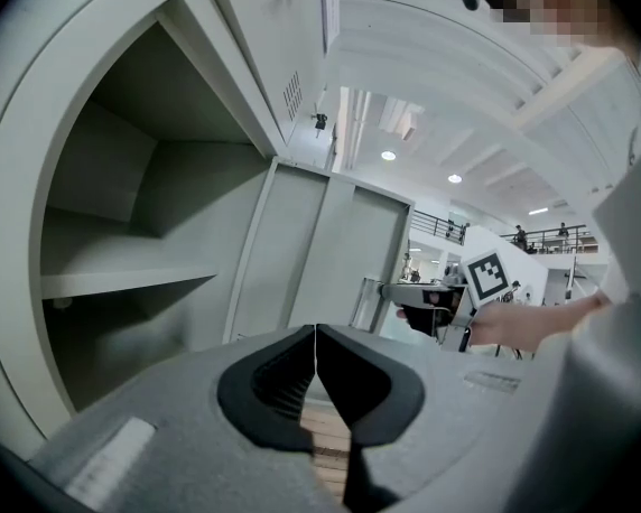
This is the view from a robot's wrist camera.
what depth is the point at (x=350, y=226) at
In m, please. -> 0.287
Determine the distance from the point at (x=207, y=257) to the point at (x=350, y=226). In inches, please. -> 10.4
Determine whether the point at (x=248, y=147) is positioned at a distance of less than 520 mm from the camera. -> Yes.
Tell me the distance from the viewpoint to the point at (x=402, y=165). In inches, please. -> 196.9
